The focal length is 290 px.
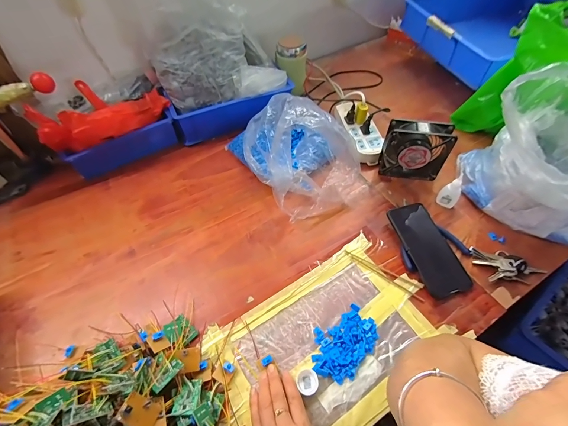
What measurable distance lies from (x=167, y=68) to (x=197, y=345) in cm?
60.3

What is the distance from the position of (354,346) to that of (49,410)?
37.1cm

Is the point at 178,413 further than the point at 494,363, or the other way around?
the point at 178,413

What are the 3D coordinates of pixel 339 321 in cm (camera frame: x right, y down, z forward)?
(8.7, 17.1, 45.5)

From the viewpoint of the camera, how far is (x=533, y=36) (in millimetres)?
571

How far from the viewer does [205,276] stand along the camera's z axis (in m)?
0.508

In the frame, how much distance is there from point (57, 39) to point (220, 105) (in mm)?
411

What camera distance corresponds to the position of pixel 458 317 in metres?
0.460

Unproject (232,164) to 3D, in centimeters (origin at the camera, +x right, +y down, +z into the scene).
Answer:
(-12.2, -11.5, 68.3)

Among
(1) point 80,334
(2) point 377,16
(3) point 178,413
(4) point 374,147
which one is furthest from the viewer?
(2) point 377,16

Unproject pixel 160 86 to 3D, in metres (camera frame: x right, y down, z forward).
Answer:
(-0.313, -0.320, 0.732)

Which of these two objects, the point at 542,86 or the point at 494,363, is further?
the point at 542,86

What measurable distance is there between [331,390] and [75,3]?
2.861 feet

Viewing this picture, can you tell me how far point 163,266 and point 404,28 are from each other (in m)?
0.992

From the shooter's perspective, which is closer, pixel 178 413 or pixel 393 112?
pixel 178 413

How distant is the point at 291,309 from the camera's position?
472 mm

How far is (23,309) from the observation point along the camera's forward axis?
491 mm

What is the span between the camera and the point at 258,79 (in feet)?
2.323

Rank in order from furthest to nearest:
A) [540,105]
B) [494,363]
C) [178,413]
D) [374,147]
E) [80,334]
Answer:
[374,147], [540,105], [80,334], [178,413], [494,363]

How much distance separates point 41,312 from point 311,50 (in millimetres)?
1060

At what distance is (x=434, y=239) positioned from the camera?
0.525 meters

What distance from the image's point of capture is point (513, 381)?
0.233 meters

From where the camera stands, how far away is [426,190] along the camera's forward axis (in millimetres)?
622
